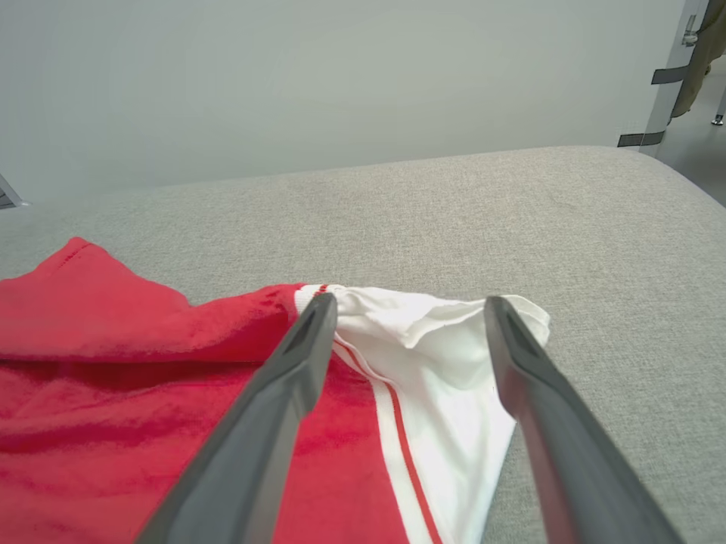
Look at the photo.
Depth comparison of the spot at <247, 72> and the spot at <586, 255>: the farther is the spot at <247, 72>.
Comparing how far the spot at <234, 459> and the spot at <164, 173> are from the camera, the farther is the spot at <164, 173>.
In the comparison between the spot at <673, 91> and the spot at <68, 48>, the closer to the camera is the spot at <673, 91>.
Relative to the camera, the spot at <600, 164> sits at a depth of 361 mm.
Measured point to point, the spot at <586, 255> and the spot at <68, 48> are 754 mm apart.
